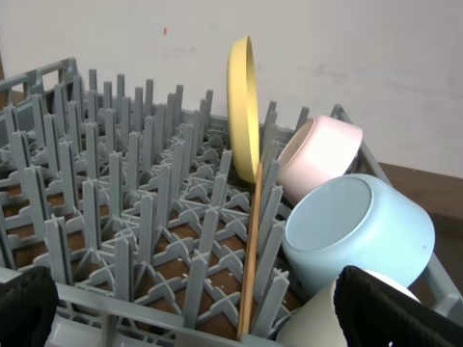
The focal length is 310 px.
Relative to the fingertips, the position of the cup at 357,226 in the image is higher.
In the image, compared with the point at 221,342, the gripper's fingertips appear higher.
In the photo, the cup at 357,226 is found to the right of the gripper.
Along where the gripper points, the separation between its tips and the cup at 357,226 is 11.6 cm.
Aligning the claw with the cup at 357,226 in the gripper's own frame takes 12.0 cm right and 6.1 cm down.
